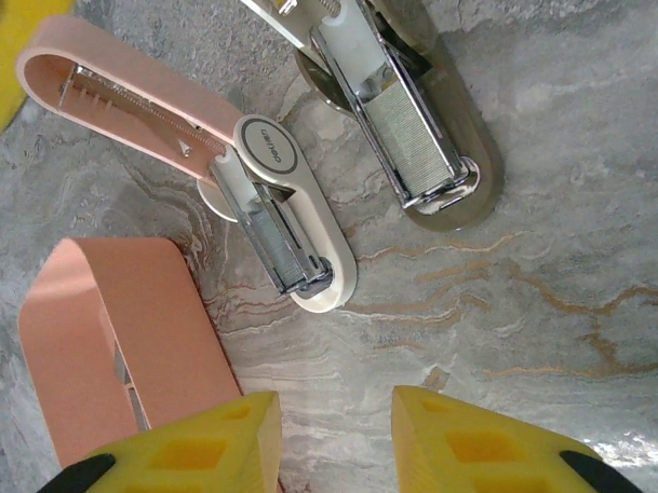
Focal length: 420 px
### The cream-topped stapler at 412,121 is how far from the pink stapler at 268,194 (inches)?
2.1

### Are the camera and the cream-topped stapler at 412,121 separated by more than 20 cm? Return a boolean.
False

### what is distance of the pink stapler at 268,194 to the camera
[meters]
0.133

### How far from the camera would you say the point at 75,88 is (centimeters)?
11.4

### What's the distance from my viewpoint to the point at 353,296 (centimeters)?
14.0

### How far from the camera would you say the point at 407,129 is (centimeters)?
10.0

